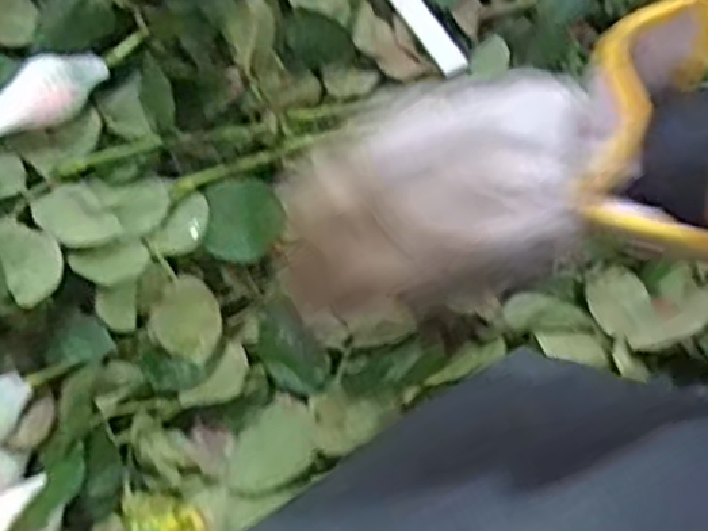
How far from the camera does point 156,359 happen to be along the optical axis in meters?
0.56

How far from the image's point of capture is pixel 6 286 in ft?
1.62

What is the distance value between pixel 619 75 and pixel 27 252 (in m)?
0.33

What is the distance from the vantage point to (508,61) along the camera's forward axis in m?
0.63

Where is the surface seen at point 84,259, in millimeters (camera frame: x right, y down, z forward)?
(-148, -3, 524)

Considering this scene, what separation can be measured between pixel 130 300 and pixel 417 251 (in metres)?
0.26

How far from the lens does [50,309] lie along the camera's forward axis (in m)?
0.56

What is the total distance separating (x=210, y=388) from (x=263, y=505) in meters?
0.08

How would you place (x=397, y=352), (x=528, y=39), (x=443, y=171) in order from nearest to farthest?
(x=443, y=171) → (x=397, y=352) → (x=528, y=39)

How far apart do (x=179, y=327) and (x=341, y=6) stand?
229 mm

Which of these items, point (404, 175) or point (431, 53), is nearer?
point (404, 175)

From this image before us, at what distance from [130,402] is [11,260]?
119 mm

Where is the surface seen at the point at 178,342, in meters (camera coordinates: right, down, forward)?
(-0.103, 0.045, 0.552)

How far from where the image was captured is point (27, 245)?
1.611ft

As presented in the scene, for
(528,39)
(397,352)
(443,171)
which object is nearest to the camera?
(443,171)

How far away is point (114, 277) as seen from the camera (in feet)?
1.75

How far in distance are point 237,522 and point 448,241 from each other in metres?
0.30

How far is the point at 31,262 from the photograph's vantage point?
19.36 inches

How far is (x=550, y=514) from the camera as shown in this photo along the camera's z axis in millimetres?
372

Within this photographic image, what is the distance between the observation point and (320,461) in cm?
55.9

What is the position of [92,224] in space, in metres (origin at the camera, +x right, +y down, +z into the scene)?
(-0.144, -0.022, 0.526)

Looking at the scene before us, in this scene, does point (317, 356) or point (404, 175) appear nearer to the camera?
point (404, 175)
